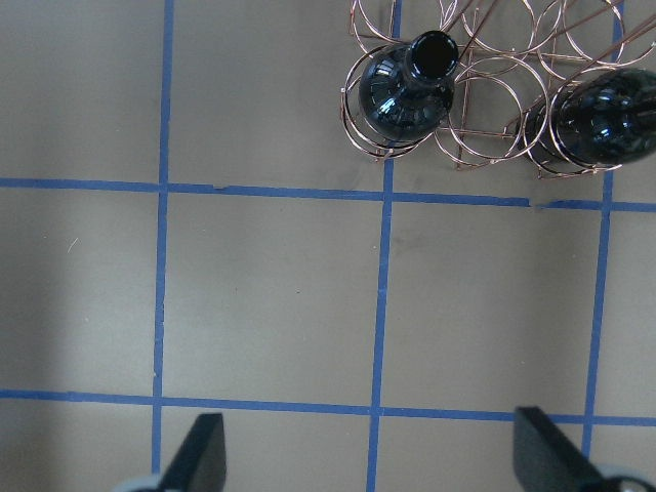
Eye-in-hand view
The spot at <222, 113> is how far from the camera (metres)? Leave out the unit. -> 0.510
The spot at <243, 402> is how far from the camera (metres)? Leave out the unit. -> 0.531
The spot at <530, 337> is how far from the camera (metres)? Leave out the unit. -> 0.523
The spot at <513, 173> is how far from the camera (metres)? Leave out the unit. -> 0.512
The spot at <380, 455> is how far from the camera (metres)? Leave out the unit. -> 0.533
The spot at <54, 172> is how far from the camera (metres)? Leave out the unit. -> 0.516
